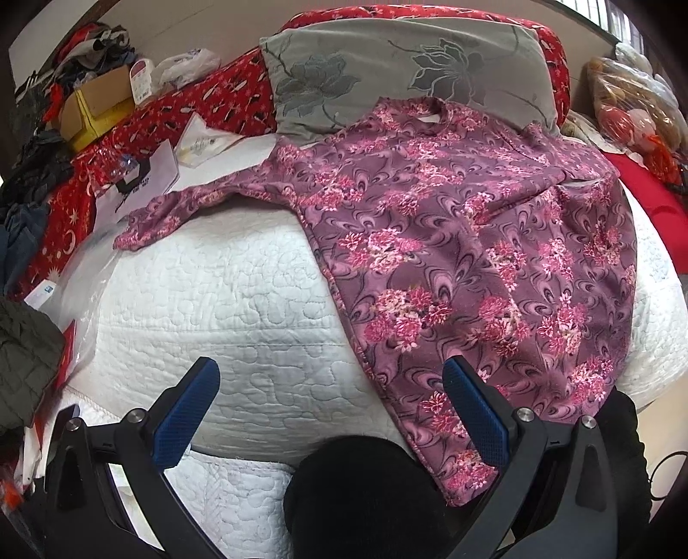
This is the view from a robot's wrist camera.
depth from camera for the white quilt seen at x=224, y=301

Along the camera's viewing axis, the white quilt seen at x=224, y=301 is 26.5 centimeters out.

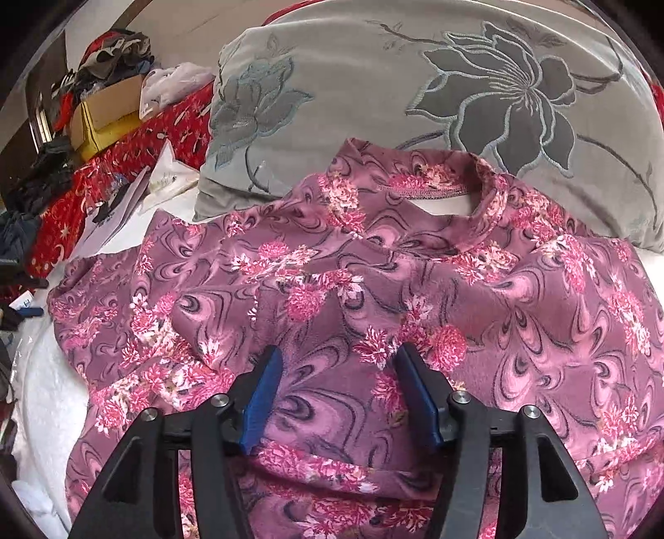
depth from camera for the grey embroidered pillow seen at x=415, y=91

Along the camera's viewing axis, the grey embroidered pillow seen at x=415, y=91 is 17.3 centimeters out.

